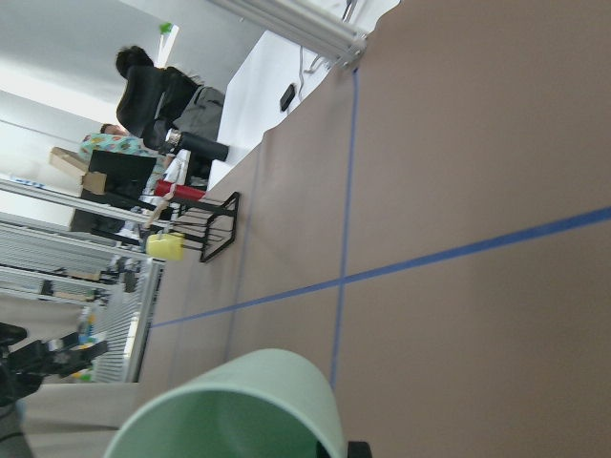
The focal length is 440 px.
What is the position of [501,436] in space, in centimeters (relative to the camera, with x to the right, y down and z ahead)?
(15.9, 16.9, 35.5)

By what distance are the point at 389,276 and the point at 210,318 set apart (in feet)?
1.92

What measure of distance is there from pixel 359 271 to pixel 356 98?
0.29m

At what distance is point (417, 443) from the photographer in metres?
0.42

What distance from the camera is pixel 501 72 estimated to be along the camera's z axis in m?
0.46

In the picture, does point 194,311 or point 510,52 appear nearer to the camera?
point 510,52

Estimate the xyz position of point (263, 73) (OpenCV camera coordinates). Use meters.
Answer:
(-0.121, -0.444, 1.272)

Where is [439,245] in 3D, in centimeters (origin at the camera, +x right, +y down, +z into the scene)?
(14.2, 1.9, 46.6)

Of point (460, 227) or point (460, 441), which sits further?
point (460, 227)

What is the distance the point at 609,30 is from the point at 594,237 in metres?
0.18

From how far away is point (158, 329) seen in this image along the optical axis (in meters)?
1.35

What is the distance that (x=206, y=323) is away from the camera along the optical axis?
100.1cm

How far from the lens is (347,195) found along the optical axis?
2.115 ft

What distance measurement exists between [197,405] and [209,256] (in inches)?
36.10

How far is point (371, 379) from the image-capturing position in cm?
49.9

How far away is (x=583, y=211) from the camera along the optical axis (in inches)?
13.66

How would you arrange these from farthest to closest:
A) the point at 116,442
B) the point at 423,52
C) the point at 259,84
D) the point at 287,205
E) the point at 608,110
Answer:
the point at 259,84, the point at 287,205, the point at 423,52, the point at 608,110, the point at 116,442

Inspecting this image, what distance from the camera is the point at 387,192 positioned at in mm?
566

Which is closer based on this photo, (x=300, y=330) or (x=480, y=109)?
(x=480, y=109)

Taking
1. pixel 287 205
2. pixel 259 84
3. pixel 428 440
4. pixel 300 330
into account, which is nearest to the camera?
pixel 428 440

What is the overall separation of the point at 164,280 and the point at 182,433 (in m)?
1.31

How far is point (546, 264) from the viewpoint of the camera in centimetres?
36.2

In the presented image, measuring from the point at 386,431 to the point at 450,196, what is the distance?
10.14 inches
